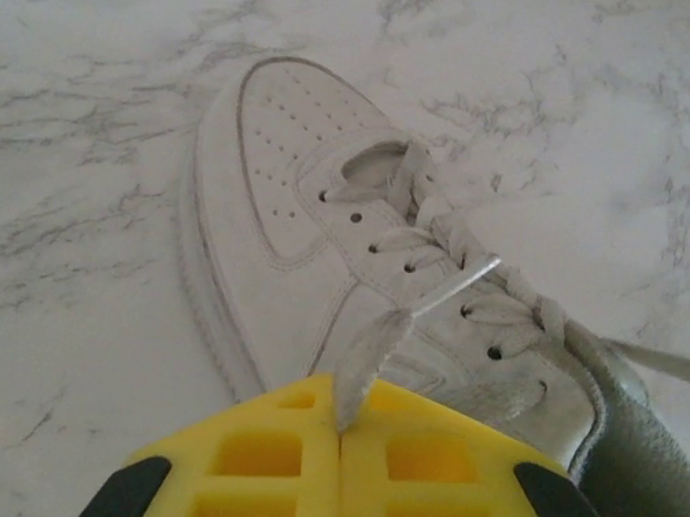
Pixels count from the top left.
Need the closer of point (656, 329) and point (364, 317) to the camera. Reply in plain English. That's point (364, 317).
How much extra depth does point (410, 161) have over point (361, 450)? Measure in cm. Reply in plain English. Approximately 11.3 centimeters.
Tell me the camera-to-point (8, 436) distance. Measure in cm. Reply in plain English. I'd estimate 17.4 centimeters.
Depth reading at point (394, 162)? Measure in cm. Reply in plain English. 18.7 centimeters or so.
